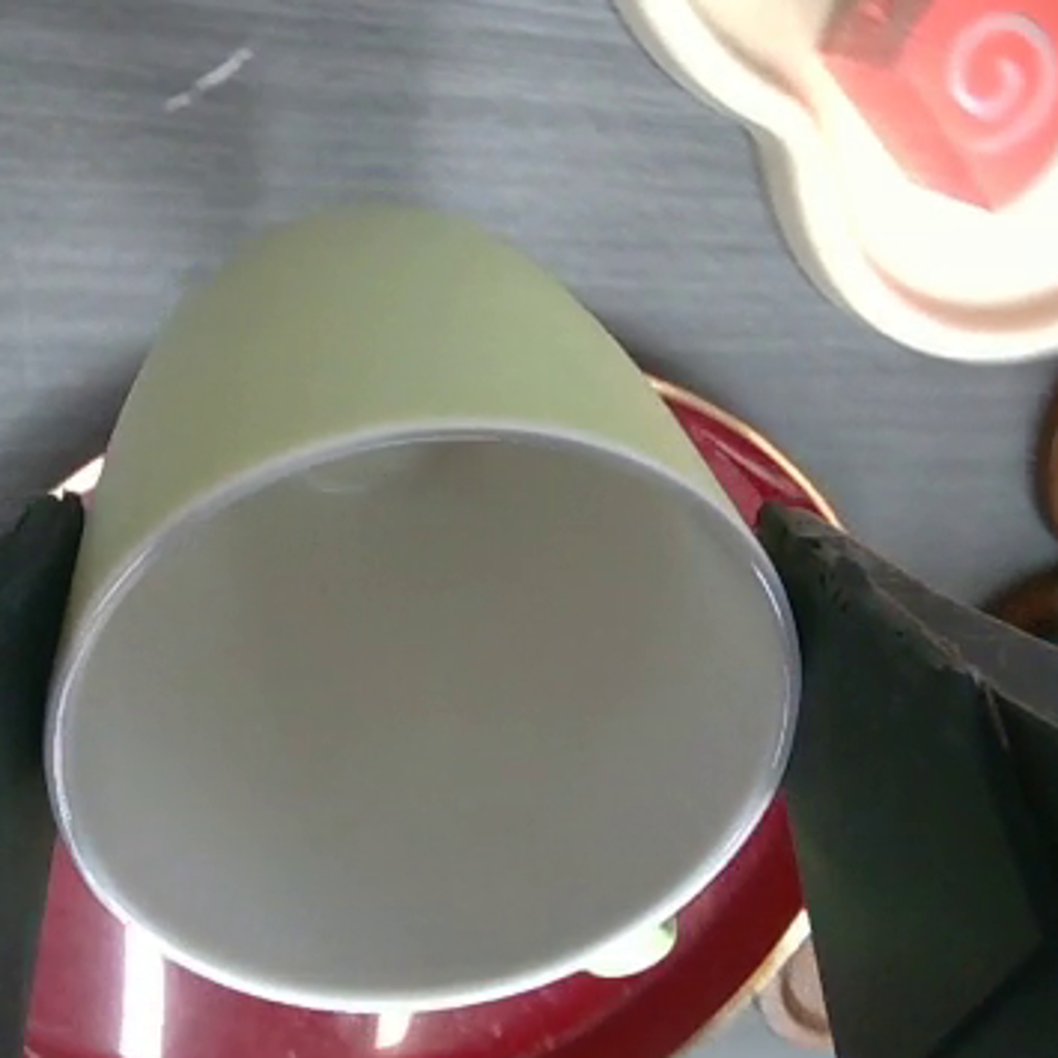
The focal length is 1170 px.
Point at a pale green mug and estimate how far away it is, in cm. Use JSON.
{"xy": [424, 707], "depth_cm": 17.0}
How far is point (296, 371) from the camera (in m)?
0.12
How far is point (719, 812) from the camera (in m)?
0.14
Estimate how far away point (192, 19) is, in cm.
25.8
